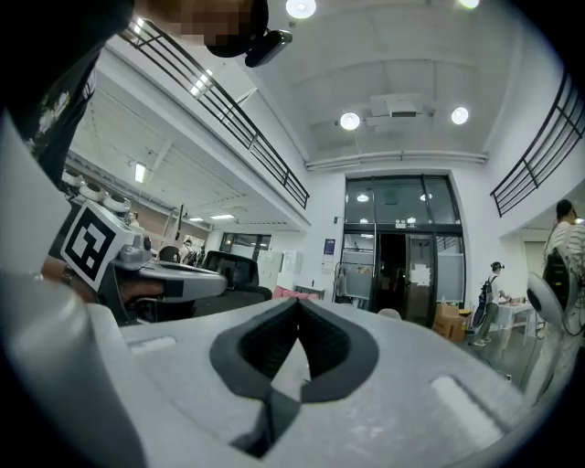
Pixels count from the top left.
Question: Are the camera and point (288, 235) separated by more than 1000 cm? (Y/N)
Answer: N

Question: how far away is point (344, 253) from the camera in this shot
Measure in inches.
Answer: 156.6 in

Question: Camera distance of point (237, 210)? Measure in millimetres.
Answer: 4345 mm

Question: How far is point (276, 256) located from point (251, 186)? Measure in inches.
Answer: 94.5 in

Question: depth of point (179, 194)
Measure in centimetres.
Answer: 351.8 cm

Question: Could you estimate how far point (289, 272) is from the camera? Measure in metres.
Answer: 3.829 m

